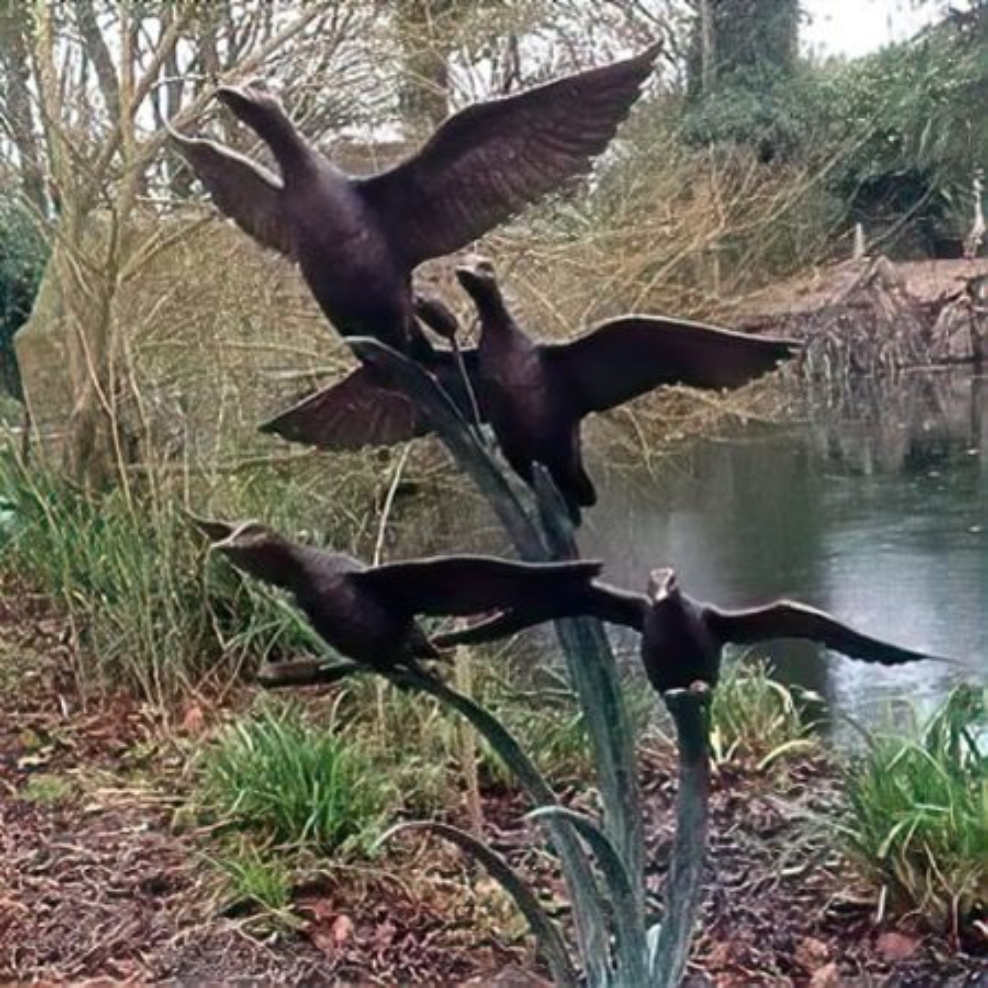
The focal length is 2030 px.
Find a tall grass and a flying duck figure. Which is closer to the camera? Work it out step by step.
Tall grass: pixel (295, 782), depth ≈ 398.5 cm
Flying duck figure: pixel (543, 385), depth ≈ 250.9 cm
Comparison: 250.9 < 398.5
Closer: flying duck figure
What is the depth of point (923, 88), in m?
4.04
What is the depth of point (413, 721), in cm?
444.6
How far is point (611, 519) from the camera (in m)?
5.00
